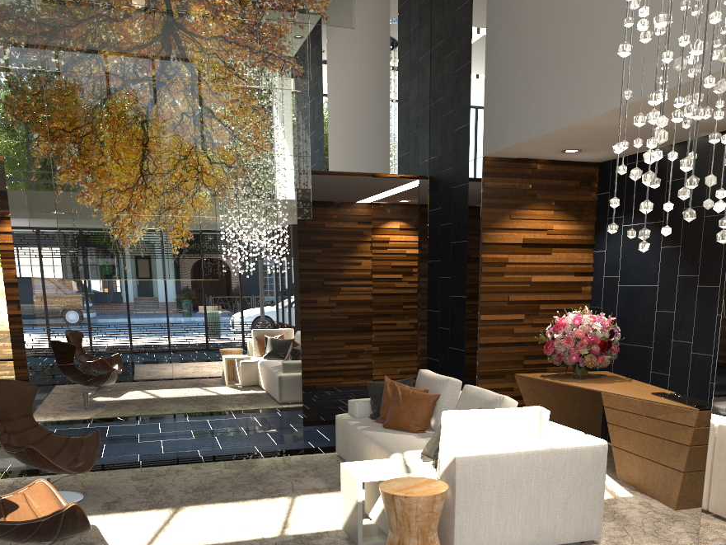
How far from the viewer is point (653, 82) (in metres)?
4.89

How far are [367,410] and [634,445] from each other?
7.60 feet

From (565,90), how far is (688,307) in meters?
2.09

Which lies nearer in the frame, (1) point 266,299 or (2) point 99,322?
(2) point 99,322

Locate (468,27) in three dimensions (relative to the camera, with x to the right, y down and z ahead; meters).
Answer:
(1.03, -2.29, 7.61)

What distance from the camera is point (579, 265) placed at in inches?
297

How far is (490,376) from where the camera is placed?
285 inches

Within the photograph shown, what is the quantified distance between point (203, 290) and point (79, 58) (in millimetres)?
2348

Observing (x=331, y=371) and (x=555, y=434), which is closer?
(x=555, y=434)

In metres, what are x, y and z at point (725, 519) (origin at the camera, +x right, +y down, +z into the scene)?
(2.15, 1.43, 3.94)

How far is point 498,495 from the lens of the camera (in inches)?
157

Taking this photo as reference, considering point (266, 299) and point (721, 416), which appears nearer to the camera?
point (721, 416)

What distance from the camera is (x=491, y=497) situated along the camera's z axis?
13.1 feet

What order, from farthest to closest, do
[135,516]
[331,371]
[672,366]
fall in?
[331,371] → [672,366] → [135,516]

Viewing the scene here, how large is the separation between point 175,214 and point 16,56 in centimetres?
169

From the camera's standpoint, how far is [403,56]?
333 inches

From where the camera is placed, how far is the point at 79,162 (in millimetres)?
6597

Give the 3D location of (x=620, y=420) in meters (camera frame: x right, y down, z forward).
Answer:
(2.10, 1.18, 5.65)

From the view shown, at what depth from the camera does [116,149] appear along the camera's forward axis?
6.69 m

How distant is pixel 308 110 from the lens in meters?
7.19

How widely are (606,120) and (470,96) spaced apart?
2.10 metres

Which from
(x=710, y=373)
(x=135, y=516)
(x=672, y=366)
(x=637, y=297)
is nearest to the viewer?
(x=135, y=516)

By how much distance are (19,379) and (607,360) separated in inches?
307
